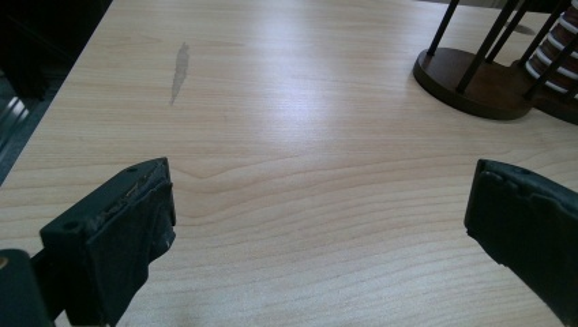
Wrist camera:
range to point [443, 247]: 15.0 centimeters.
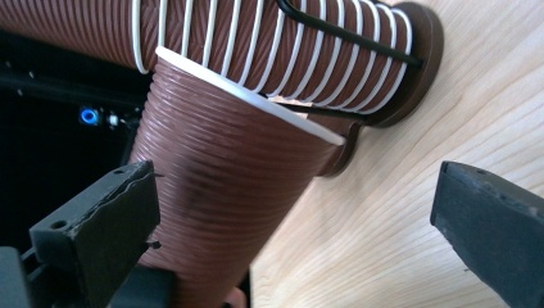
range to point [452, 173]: 8.1 centimeters.
